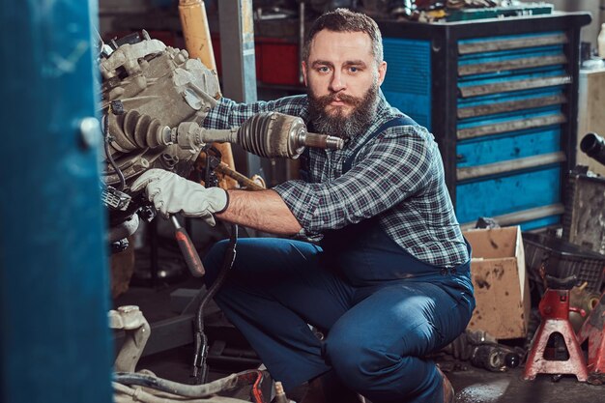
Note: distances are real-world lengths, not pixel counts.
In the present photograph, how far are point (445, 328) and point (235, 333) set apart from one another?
0.94m

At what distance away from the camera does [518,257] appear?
11.0ft

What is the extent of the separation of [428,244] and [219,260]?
0.63 metres

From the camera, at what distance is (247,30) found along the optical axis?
3.25 metres

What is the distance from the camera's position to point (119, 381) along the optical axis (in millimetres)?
1833

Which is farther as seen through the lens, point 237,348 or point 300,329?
point 237,348

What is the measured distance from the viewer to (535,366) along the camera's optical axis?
10.1ft

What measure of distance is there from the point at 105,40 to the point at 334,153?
236 centimetres

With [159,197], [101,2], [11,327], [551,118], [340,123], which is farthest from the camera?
[101,2]

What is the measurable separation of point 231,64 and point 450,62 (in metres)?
1.06

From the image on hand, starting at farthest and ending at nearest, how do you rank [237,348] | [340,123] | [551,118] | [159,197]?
[551,118]
[237,348]
[340,123]
[159,197]

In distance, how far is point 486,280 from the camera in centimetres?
332

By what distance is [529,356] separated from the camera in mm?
3117

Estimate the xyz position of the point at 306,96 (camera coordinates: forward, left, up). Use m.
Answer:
(2.71, -0.01, 0.31)

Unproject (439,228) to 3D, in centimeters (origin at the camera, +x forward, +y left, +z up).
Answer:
(257, -38, -7)

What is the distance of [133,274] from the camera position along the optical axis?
4281 mm

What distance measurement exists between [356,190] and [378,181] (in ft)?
0.23

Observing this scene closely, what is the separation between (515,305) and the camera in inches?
131

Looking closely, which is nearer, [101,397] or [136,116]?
[101,397]

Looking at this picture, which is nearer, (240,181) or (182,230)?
(182,230)

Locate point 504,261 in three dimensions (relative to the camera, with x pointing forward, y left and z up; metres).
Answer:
(3.29, -0.71, -0.21)

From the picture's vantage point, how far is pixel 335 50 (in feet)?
8.17

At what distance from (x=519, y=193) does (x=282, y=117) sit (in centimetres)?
248
